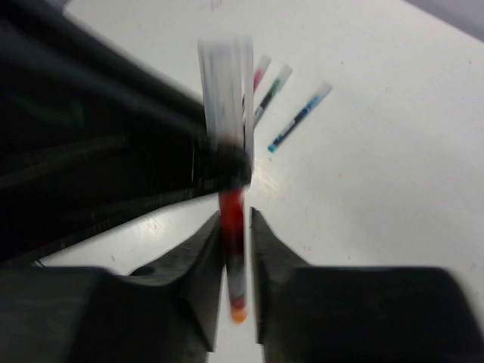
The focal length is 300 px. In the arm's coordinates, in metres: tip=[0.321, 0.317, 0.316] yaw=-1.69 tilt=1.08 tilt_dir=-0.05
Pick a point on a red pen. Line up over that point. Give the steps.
Red pen: at (234, 252)
Where the gripper would land: (237, 216)
Offset right in the image: about 0.003 m
Offset up in the image: about -0.017 m
Image right, in the arm's axes = (cos(yaw), sin(yaw)) = (cos(-1.69), sin(-1.69)) = (-0.119, -0.993)
Image up, in the arm's axes = (-sin(yaw), cos(yaw)) = (0.993, -0.119)
Move = offset right * image right + offset up * image up = 0.003 * (-0.119, -0.993) + (-0.017) * (0.993, -0.119) = (-0.017, -0.001) m
New position = tip + move = (0.321, 0.317) + (-0.017, -0.001) = (0.304, 0.316) m
Distance to move = sqrt((-0.017)^2 + (-0.001)^2) = 0.017 m
Lined up before the move (within 0.02 m)? 0.017 < 0.02, so yes
